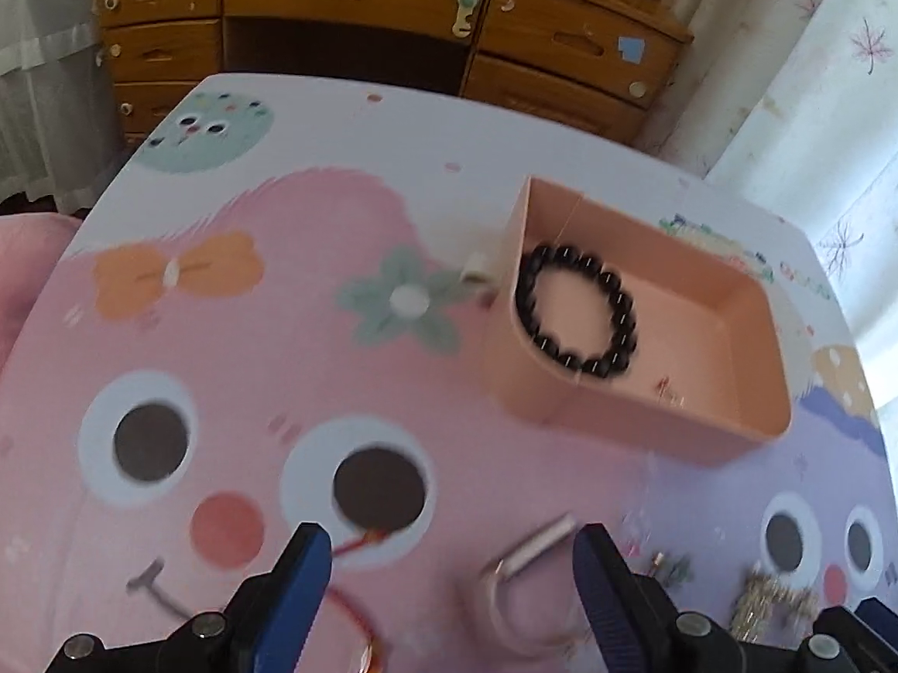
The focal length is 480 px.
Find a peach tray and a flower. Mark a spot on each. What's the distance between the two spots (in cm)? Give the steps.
Peach tray: pixel (700, 394), depth ≈ 26.9 cm
Flower: pixel (403, 299), depth ≈ 25.7 cm
Gap in the image plane ≈ 18.8 cm
Depth gap = 26.9 − 25.7 = 1.2 cm
Distance = √(gap in the image plane² + depth gap²) = √(18.8² + 1.2²) = 18.8 cm
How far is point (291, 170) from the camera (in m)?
0.287
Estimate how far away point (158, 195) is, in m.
0.257
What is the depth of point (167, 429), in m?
0.197
